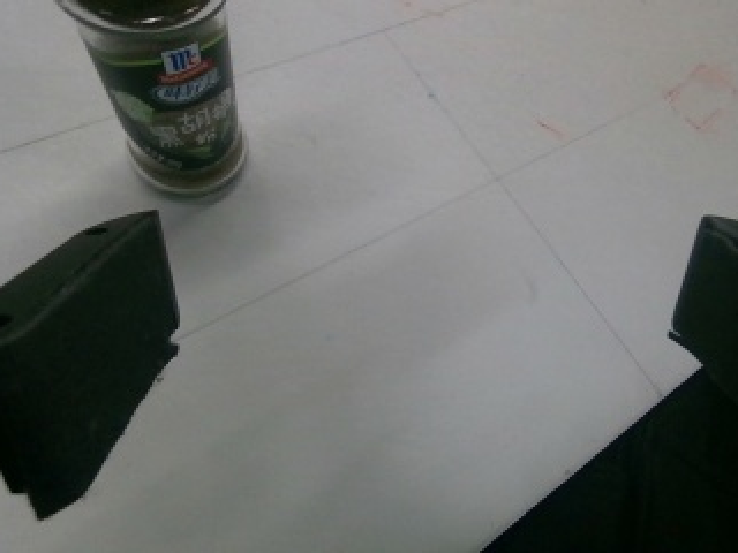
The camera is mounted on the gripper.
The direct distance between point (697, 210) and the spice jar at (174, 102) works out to 9 in.
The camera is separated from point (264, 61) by 9 in.
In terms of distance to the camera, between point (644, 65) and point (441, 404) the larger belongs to point (644, 65).
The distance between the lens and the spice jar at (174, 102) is 6 in.
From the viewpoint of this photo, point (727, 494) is 7 in away.
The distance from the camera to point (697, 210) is 9 in.
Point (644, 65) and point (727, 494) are 8 in apart.
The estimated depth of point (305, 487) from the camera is 6 in.
